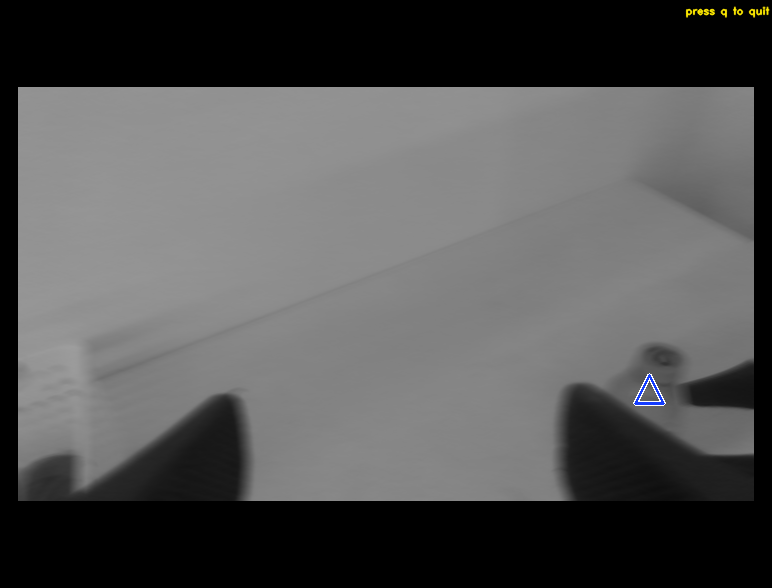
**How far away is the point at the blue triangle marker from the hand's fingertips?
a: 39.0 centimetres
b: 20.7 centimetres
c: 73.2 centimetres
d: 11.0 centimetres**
a

